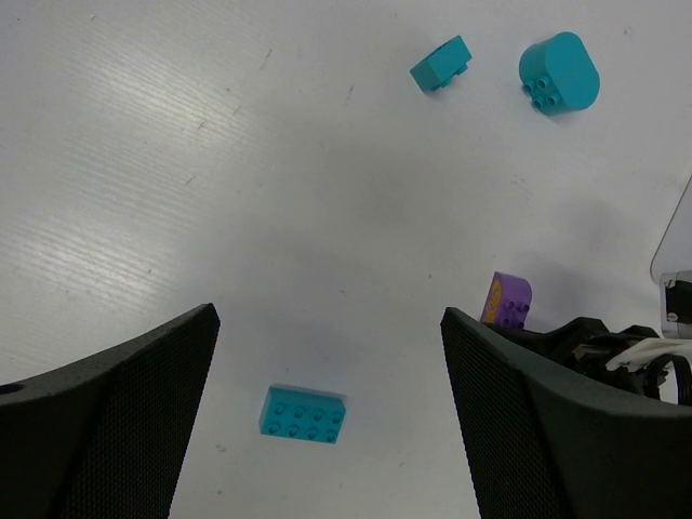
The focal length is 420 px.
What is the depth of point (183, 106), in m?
0.286
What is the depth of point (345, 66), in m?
0.309
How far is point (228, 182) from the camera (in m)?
0.302
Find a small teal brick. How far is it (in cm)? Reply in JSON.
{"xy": [440, 64], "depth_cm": 29.7}
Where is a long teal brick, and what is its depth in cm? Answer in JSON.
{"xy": [304, 413], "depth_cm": 32.8}
